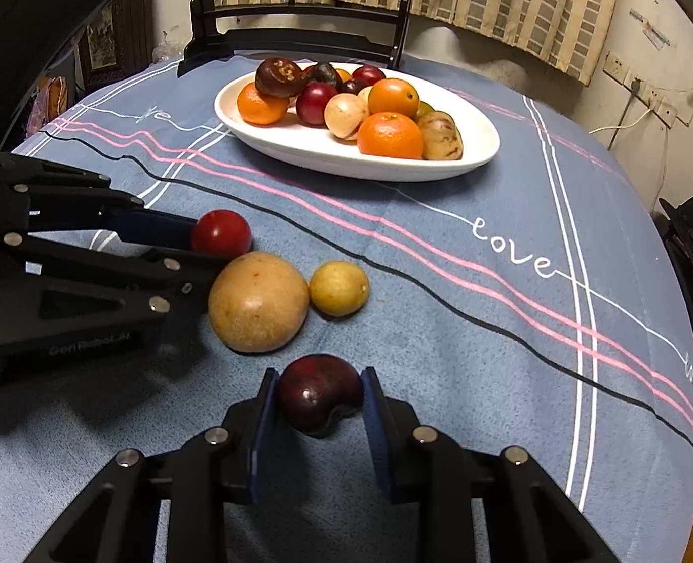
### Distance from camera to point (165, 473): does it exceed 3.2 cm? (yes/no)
yes

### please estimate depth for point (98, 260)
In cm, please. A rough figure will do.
Looks like 7 cm.

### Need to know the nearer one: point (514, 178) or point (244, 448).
Point (244, 448) is in front.

